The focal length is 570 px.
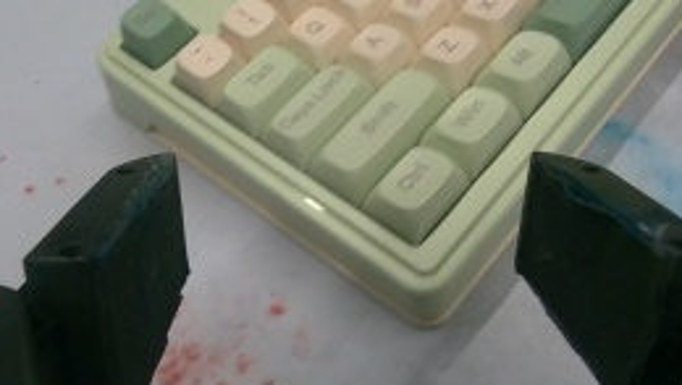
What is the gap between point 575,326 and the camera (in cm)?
9.5

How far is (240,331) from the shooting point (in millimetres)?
157

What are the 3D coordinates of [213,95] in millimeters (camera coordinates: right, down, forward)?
(-38, -28, 169)

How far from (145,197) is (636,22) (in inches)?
5.64

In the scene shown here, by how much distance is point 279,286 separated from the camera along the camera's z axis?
16.3 centimetres

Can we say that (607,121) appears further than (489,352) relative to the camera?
Yes

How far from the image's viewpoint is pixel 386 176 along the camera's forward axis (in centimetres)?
14.3

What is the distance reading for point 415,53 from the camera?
168mm

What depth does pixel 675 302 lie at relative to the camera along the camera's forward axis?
0.077 meters

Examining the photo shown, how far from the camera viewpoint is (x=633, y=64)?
164 mm

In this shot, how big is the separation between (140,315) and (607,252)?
7.2cm

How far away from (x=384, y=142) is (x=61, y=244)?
3.44 inches

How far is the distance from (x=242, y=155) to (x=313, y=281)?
1.61 inches

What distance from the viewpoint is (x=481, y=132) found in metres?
0.144

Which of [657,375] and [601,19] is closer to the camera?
[657,375]

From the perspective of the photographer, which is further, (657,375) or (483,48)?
(483,48)

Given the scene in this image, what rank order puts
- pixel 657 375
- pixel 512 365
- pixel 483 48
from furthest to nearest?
pixel 483 48
pixel 512 365
pixel 657 375

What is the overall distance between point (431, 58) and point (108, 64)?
10.5cm

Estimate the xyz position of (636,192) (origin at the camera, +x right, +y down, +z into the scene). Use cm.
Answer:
(4.7, 0.0, 9.2)

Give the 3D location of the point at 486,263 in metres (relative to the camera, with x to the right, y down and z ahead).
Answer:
(0.038, 0.019, 0.149)

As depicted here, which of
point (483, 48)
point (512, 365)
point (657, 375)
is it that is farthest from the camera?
point (483, 48)

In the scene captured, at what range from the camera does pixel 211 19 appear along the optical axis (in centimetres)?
18.9
